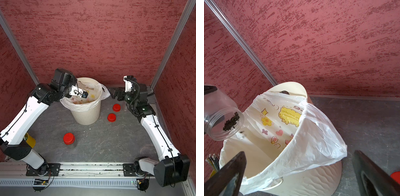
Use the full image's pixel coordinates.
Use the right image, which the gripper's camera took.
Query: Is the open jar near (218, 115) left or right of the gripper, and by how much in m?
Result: left 0.150
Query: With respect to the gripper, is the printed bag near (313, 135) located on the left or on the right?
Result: right
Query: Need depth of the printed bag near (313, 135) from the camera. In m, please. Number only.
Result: 0.196
